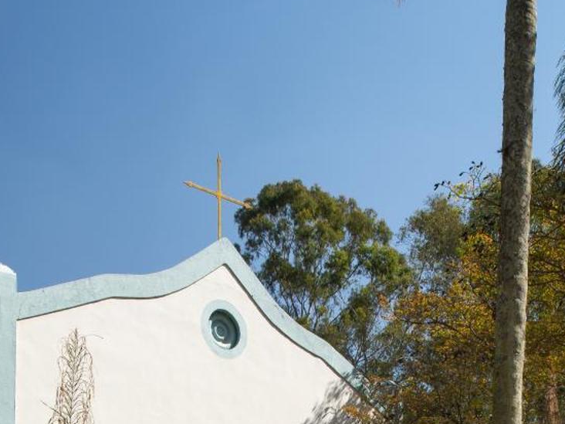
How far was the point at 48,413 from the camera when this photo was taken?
55.5ft

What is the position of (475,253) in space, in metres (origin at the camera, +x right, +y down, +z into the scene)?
(2.98, 0.65, 21.64)

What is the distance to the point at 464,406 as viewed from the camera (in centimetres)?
2110

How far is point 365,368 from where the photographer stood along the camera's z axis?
1562 inches

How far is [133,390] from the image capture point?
1809 centimetres

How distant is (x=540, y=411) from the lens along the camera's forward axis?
26.9 metres

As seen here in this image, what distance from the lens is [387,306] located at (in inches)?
1239

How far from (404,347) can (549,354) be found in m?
12.8

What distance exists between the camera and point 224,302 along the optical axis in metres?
19.5

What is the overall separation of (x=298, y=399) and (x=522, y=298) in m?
6.83

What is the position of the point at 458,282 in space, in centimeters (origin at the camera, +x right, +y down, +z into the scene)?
(277, 112, 2204)

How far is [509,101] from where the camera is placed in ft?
46.7

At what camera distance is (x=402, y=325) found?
2467 cm

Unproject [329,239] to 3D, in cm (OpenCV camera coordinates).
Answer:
(145, 84, 4278)

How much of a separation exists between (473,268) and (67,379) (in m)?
7.70
